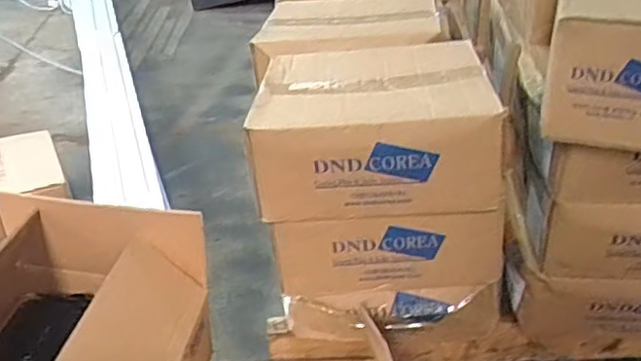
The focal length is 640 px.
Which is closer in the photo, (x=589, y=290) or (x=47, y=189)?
(x=589, y=290)

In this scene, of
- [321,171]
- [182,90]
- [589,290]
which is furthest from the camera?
[182,90]

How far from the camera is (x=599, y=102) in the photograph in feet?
2.28

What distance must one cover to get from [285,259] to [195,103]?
4.167 feet

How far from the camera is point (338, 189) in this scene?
78.9 cm

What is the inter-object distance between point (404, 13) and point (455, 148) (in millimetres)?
438

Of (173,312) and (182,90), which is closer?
(173,312)

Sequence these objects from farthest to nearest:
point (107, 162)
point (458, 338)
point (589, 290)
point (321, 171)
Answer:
1. point (107, 162)
2. point (458, 338)
3. point (589, 290)
4. point (321, 171)

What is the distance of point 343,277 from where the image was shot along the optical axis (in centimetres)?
88.6

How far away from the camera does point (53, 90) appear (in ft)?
6.92

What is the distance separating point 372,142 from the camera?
760 mm

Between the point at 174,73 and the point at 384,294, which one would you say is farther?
the point at 174,73

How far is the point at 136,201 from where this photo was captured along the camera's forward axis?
4.127 ft

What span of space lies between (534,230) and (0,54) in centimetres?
217.8

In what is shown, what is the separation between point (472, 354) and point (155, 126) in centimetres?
130.0

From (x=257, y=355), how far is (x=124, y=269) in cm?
48.9

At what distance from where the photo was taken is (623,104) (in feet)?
2.25

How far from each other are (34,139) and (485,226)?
1.19 meters

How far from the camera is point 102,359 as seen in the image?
0.73 meters

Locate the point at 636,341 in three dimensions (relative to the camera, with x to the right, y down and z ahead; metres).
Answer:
(0.500, 0.254, 1.000)

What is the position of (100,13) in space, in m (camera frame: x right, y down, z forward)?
(-0.765, -0.582, 2.228)

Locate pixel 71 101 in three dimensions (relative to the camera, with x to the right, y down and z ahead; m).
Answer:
(-0.798, -0.252, 2.046)

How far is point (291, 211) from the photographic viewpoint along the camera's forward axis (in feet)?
2.65
